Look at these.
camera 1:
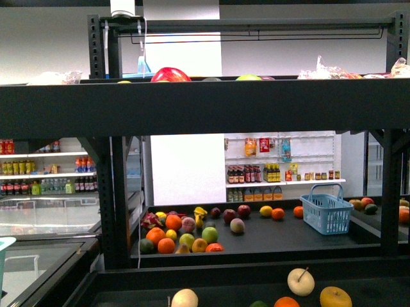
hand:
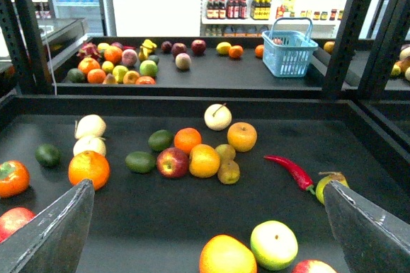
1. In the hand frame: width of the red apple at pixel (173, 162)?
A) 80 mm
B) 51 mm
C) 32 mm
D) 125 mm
A) 80 mm
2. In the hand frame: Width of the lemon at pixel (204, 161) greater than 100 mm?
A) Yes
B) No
B) No
